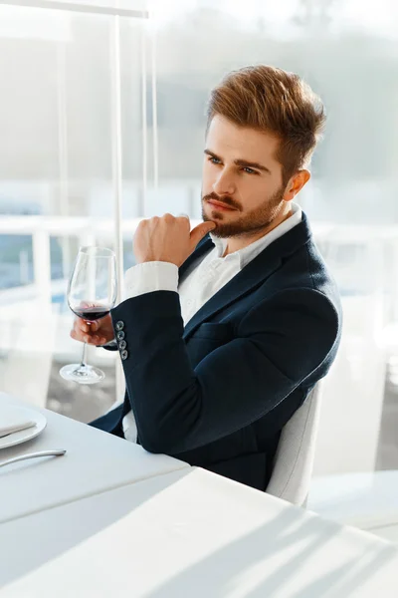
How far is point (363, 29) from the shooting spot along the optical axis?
10.3 feet

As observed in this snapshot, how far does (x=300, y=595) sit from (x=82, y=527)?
0.26 metres

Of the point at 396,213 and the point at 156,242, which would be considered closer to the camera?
the point at 156,242

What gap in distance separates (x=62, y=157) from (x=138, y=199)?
37 cm

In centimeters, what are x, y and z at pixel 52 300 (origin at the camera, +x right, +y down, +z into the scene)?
(-63, 1, 352)

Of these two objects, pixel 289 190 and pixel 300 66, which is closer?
pixel 289 190

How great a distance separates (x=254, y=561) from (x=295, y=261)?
2.52 ft

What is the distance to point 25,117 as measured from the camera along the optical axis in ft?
11.0

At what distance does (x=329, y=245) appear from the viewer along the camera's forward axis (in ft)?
10.8

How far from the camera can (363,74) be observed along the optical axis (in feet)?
10.5

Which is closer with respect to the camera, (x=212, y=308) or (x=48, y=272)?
(x=212, y=308)

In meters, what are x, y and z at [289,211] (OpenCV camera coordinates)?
(0.19, -0.18, 1.69)

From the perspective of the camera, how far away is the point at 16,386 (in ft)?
11.8

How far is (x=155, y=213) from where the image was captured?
3.38 metres

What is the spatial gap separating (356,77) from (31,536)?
105 inches

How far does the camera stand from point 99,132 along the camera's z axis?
335cm

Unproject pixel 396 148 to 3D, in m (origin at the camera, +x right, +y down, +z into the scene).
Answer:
(0.79, -0.60, 3.28)

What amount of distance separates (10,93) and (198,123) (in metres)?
0.77

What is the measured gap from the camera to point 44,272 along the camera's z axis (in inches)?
138

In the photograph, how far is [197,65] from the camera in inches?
130

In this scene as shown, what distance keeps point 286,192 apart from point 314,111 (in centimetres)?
17
